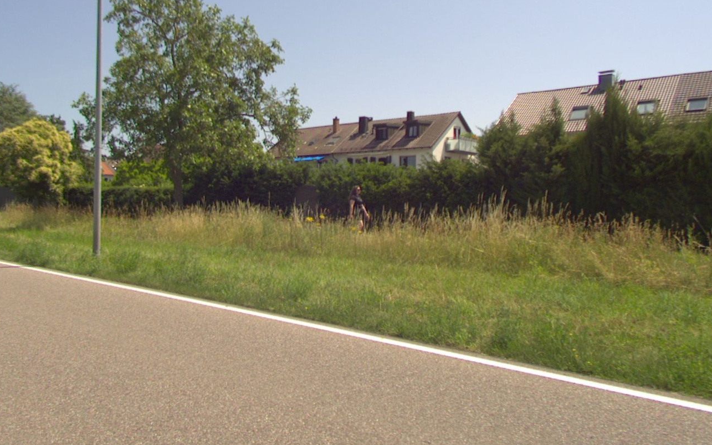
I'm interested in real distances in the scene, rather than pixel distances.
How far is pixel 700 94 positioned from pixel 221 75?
3487cm

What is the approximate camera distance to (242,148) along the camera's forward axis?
85.4 feet

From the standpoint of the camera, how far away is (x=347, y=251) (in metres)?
11.6

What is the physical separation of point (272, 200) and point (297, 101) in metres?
4.37

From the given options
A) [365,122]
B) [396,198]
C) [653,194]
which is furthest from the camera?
[365,122]

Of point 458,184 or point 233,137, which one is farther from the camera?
point 233,137

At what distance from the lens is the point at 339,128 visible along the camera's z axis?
6404cm

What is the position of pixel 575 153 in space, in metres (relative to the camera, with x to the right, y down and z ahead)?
(6.15, -1.93, 16.12)

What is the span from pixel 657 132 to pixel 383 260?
9402mm

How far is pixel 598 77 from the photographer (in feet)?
151

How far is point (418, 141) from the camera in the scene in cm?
5338

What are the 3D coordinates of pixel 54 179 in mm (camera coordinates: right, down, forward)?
(-17320, -2360, 30136)

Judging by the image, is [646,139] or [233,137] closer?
[646,139]

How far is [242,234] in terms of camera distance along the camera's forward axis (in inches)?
521

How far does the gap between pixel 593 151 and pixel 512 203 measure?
261 cm

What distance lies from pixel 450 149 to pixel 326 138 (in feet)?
51.9

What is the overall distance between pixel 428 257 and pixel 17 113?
171 feet

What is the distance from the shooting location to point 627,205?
1543 centimetres

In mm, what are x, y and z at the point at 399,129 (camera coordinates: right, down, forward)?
(4373, -9400, 57292)

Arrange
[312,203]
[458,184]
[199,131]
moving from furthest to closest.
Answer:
[199,131] > [312,203] > [458,184]

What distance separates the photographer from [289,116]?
901 inches

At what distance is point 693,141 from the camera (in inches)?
561

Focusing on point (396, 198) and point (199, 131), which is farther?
point (199, 131)
